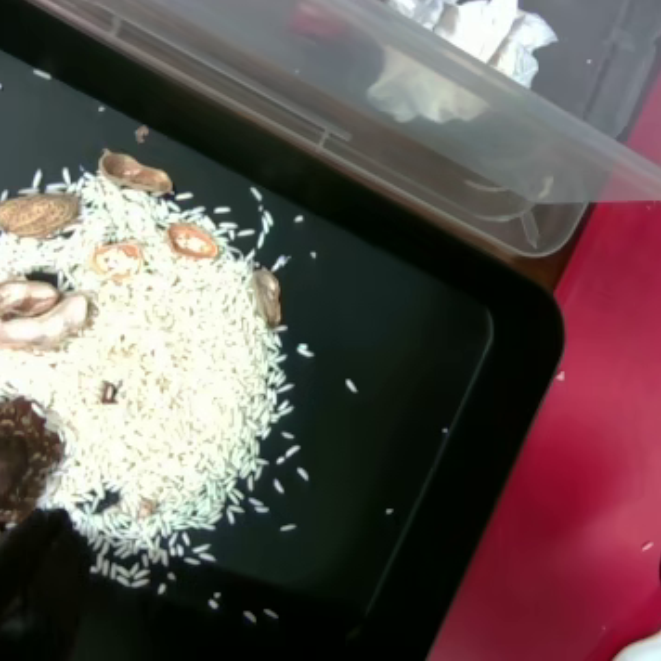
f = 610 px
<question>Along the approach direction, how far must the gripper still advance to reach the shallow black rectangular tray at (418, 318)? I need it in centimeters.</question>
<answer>16.5 centimetres or so.</answer>
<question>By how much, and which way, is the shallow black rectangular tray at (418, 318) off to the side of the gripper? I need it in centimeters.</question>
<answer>That's 1.9 centimetres right.</answer>
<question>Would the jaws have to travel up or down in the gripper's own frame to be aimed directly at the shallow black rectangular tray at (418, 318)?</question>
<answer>It's down.</answer>
